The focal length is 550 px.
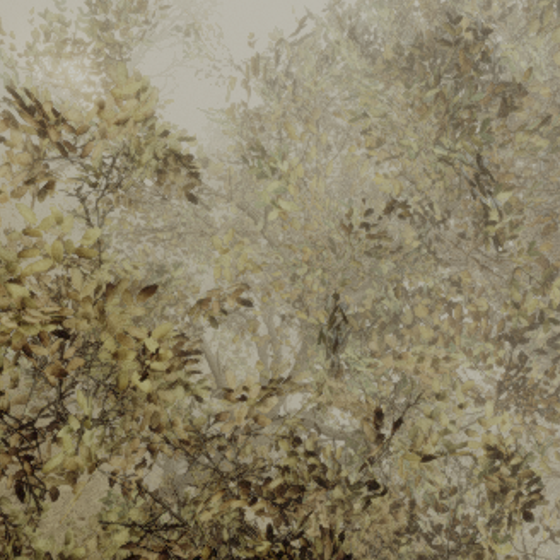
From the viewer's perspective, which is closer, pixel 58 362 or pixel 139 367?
pixel 58 362

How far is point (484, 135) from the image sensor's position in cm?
373

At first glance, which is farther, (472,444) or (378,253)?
(472,444)

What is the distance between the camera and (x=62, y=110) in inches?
255

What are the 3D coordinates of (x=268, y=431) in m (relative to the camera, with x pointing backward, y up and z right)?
(-11.84, -3.31, -0.17)

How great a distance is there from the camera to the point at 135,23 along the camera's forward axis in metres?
6.34

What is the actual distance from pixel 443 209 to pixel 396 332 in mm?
1545

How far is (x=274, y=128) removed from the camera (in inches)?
249

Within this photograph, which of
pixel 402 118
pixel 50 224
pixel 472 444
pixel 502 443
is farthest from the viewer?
pixel 402 118

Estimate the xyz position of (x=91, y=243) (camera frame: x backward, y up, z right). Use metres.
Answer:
(-3.26, 0.19, -1.03)

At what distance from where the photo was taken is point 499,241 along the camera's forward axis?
4203mm

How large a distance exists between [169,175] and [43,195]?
4.42 feet

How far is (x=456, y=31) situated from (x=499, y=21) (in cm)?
164

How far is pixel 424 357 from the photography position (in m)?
4.42

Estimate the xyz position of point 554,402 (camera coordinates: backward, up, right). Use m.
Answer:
(-4.42, -1.06, 2.39)

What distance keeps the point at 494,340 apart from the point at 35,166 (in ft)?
14.8

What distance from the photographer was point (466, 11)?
4877 mm

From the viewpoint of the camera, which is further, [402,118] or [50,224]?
[402,118]

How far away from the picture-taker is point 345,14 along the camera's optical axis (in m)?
8.46

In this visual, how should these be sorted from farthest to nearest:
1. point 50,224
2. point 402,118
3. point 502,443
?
point 402,118 → point 502,443 → point 50,224

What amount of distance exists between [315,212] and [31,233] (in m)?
6.97

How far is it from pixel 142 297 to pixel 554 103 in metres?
4.74
